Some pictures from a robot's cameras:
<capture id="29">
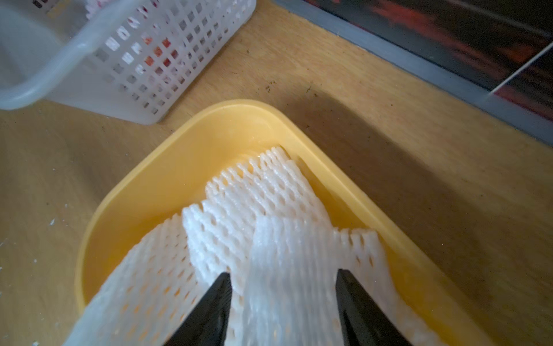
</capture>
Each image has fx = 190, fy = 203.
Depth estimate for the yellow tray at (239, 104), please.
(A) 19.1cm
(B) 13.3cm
(B)
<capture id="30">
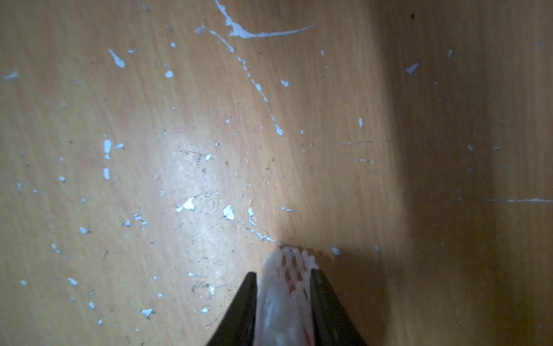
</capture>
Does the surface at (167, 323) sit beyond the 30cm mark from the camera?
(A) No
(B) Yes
(A)
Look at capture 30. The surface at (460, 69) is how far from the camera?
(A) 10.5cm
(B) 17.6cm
(A)
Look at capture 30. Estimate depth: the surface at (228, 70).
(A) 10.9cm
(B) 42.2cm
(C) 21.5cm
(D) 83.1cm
(A)
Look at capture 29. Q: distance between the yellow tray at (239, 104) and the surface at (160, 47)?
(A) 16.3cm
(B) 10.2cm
(B)
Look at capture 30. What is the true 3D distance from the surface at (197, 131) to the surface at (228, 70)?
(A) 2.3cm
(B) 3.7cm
(B)
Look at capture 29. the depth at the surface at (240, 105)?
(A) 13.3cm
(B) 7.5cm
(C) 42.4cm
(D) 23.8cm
(A)
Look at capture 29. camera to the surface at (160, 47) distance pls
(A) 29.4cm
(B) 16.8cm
(B)
